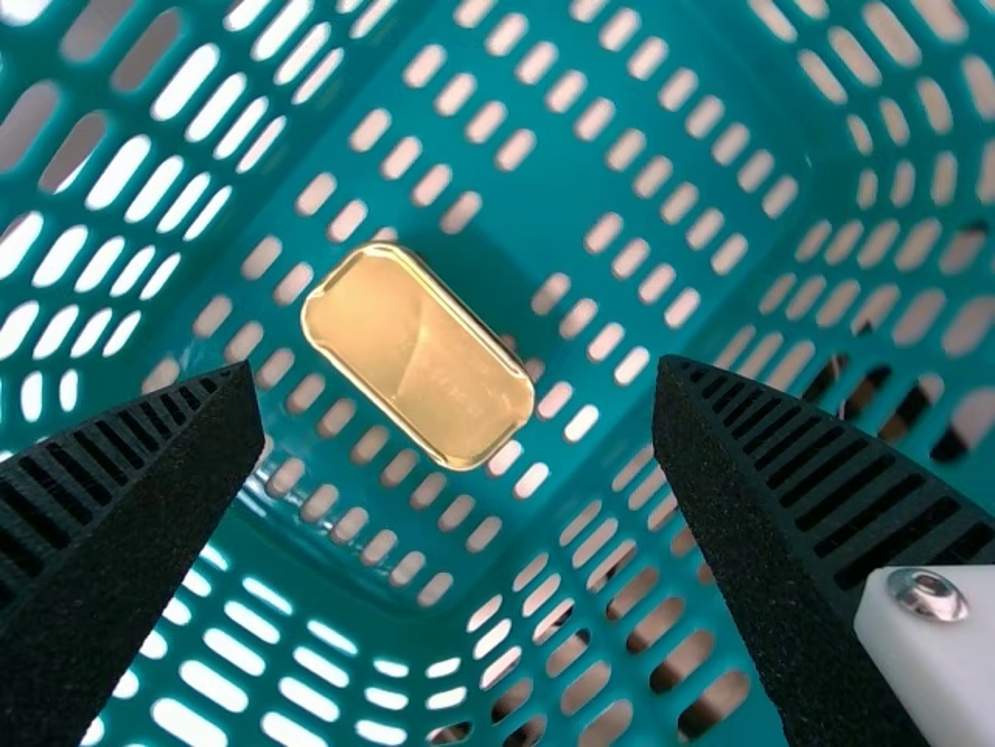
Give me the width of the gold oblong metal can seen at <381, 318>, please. The breadth of the gold oblong metal can seen at <381, 318> is about 5.0 centimeters.
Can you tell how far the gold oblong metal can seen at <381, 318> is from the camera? The distance from the camera to the gold oblong metal can seen at <381, 318> is 22.3 centimeters.
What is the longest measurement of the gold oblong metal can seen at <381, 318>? The maximum extent of the gold oblong metal can seen at <381, 318> is roughly 9.1 centimeters.
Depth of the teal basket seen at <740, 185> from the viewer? The range from the camera to the teal basket seen at <740, 185> is 28.5 centimeters.
